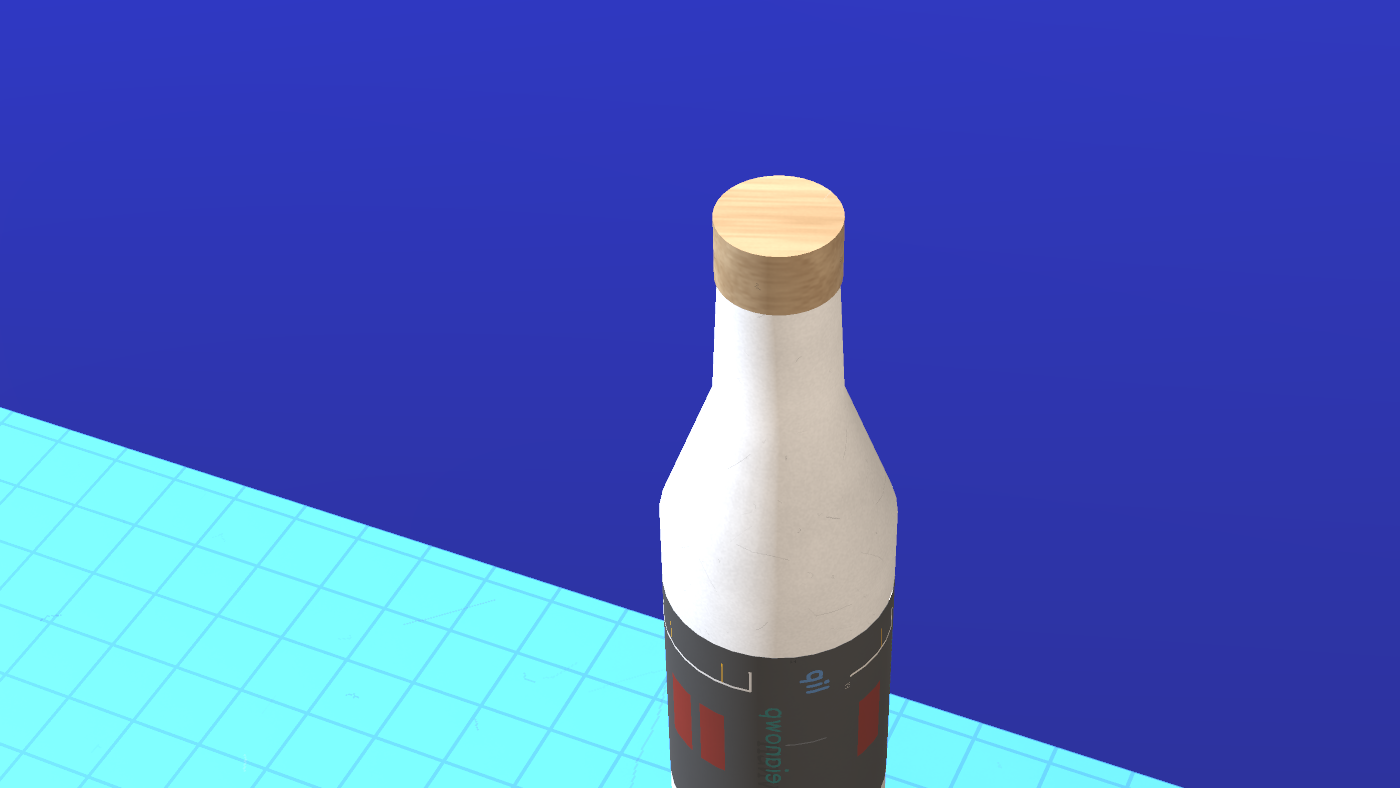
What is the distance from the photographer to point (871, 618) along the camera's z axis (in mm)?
621

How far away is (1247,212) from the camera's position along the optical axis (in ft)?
3.334

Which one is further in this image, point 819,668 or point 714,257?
point 819,668

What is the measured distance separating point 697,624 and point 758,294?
10.2 cm

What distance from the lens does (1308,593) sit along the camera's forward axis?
1136mm

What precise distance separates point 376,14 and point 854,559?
622 mm

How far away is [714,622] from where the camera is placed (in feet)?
2.011

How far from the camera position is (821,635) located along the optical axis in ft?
2.006

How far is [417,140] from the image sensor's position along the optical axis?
119.5cm

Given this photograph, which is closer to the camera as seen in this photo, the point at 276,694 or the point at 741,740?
the point at 741,740

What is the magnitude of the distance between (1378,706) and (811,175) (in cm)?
36.9

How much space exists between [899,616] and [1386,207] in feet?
1.241

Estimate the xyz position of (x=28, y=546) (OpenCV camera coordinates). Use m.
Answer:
(-0.221, 0.050, 0.812)

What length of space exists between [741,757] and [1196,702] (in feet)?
2.029

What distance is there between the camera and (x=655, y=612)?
4.423ft

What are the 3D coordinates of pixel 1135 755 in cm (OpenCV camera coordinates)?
(22.2, 18.4, 125.6)

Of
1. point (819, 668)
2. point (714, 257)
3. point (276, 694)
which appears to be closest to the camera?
point (714, 257)

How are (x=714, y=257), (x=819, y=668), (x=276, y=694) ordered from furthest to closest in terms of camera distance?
(x=276, y=694)
(x=819, y=668)
(x=714, y=257)

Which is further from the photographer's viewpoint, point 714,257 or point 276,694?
point 276,694

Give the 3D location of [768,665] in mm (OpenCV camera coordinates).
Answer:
(17, 68, 616)

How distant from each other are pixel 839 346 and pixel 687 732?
0.426ft

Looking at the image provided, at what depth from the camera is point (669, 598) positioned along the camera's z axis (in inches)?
24.73

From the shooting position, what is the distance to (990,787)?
0.729 meters
